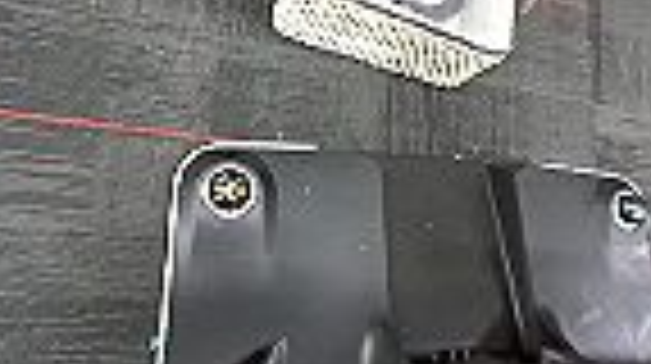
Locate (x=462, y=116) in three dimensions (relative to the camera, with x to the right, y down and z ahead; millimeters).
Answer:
(285, -137, 844)

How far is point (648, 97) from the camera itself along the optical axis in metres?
1.00

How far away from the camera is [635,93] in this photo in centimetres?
99.4

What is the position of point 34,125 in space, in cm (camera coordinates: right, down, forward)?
(-43.7, -8.5, 62.3)

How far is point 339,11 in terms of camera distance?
2.140ft

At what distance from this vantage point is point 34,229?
602 millimetres

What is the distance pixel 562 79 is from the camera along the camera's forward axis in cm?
93.4

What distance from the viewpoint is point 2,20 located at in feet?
2.07

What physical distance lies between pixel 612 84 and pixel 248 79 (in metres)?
0.88

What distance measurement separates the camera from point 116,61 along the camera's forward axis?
670mm

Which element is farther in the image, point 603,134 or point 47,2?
point 603,134

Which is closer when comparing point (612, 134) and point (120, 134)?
point (120, 134)

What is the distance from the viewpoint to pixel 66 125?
2.085 feet

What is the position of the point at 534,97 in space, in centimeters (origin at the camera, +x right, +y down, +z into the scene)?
(47.0, -18.9, 90.4)

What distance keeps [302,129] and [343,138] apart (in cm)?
7.9

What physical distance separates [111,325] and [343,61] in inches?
23.45

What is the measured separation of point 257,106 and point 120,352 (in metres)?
0.45

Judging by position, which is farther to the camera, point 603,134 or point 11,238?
point 603,134

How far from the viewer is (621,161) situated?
95.0 centimetres

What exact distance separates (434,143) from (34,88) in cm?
69.0

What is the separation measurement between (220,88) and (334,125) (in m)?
0.21
